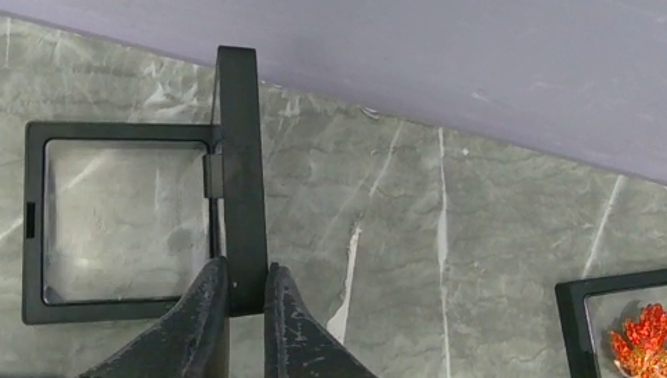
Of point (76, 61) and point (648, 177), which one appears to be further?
point (648, 177)

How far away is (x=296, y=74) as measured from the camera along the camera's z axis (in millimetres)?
241

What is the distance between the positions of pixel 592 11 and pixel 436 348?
0.436 feet

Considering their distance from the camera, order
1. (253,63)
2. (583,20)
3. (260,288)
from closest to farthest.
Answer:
1. (260,288)
2. (253,63)
3. (583,20)

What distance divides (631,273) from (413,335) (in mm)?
103

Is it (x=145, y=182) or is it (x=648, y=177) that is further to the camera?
(x=648, y=177)

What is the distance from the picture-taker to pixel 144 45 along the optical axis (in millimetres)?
227

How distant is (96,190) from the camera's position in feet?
0.690

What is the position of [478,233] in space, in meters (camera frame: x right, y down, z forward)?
(0.060, 0.019, 0.257)

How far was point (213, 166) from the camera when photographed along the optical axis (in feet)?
0.494

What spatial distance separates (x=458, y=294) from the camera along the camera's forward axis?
249 millimetres

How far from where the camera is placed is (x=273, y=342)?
93 mm

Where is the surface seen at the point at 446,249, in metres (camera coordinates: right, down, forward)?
(0.046, 0.025, 0.251)

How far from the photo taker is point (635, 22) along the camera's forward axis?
196 millimetres

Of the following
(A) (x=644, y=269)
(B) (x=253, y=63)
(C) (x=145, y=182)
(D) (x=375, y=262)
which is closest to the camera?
(B) (x=253, y=63)

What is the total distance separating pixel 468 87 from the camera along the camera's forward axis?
0.241 meters

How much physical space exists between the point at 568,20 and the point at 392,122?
0.081 metres

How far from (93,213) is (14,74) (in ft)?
0.195

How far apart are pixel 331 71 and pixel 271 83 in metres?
0.024

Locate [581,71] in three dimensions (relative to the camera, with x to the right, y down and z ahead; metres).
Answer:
(0.088, -0.042, 0.224)

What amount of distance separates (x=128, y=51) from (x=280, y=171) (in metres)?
0.075

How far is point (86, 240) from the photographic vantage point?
206 millimetres
